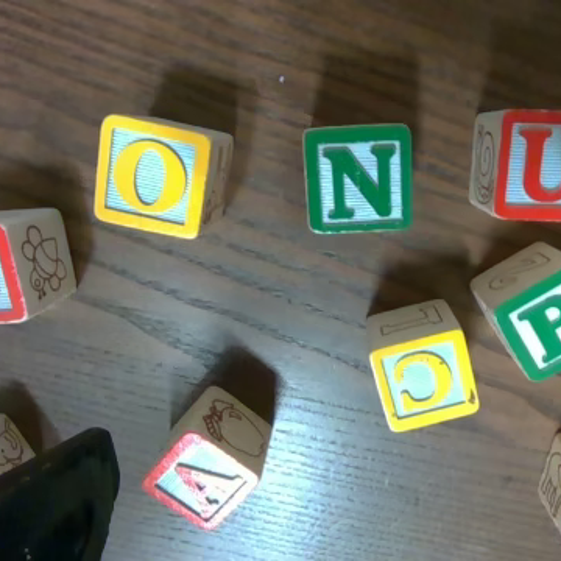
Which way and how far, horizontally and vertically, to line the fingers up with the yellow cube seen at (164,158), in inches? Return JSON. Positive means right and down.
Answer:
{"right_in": -2.0, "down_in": -1.6}
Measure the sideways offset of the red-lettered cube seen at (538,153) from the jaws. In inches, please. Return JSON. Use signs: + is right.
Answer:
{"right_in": 2.0}
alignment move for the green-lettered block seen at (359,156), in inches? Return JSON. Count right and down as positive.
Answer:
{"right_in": 0.0, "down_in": -1.6}
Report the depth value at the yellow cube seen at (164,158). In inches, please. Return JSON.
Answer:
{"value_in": 5.4}
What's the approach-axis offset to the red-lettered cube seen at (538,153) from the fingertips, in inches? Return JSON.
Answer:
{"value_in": 2.8}
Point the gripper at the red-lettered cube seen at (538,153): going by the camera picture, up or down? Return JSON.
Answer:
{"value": "up"}
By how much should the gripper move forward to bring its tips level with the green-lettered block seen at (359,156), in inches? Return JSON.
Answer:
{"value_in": 2.7}
